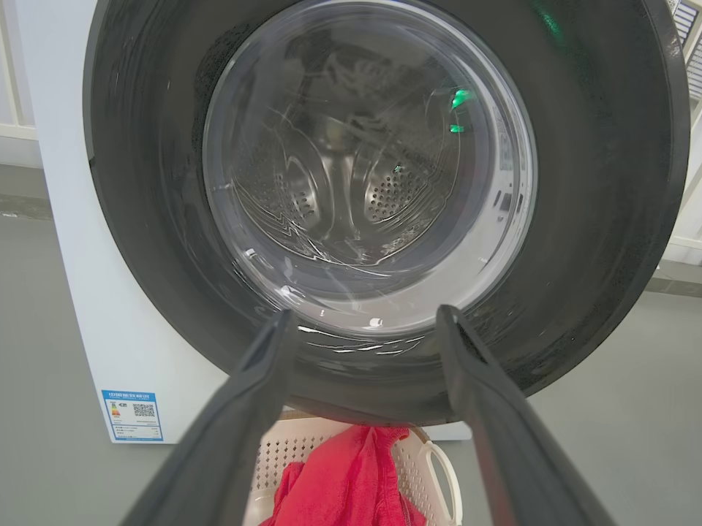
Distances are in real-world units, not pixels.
- What distance is there between pixel <380, 472> and pixel <75, 225>? A rough figure will do.
- 41 centimetres
- Which is the more distant of pixel <380, 472> and pixel <75, 225>?
- pixel <380, 472>
- Which one's further back, pixel <178, 53> or pixel <689, 229>?
- pixel <689, 229>
- Tell me how far into the scene pixel <556, 234> sits, measured from the camera. A rough figure will do.
- 28 centimetres
- Measured from the camera, is pixel <125, 74> farther than pixel <687, 470>? Write 1 for yes and 0 for no.
- 0
- What's the 3D distance pixel <178, 53> to pixel <689, 229>? A rough figure will do.
- 149 centimetres
